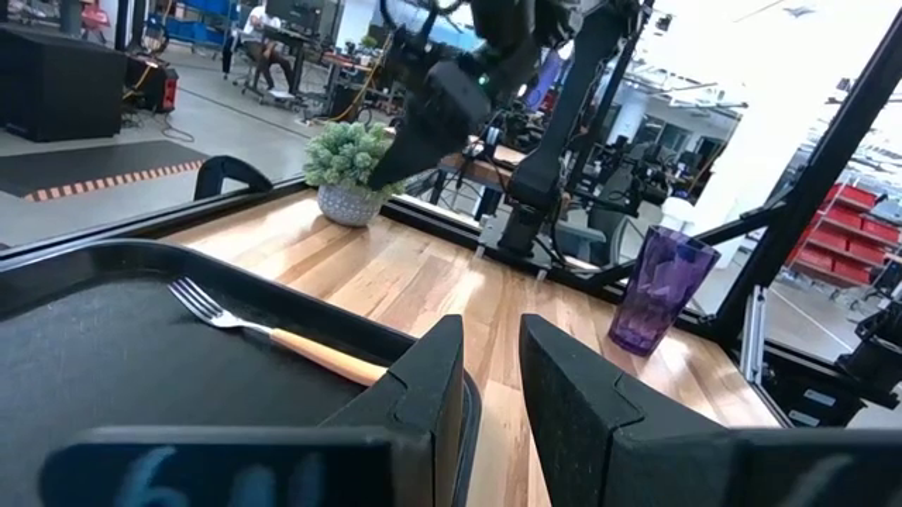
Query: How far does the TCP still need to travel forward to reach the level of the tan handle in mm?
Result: ~212 mm.
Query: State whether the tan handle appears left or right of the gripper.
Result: Left.
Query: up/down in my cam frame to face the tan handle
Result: Down.
